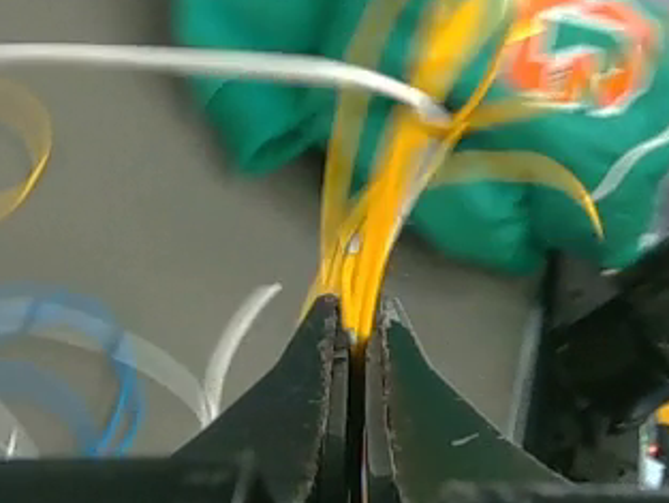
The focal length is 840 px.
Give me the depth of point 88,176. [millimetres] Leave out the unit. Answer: 399
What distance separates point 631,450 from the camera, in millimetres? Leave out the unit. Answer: 458
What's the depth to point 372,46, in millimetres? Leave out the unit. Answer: 400
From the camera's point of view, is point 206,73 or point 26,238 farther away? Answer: point 206,73
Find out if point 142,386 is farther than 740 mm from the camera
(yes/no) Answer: No
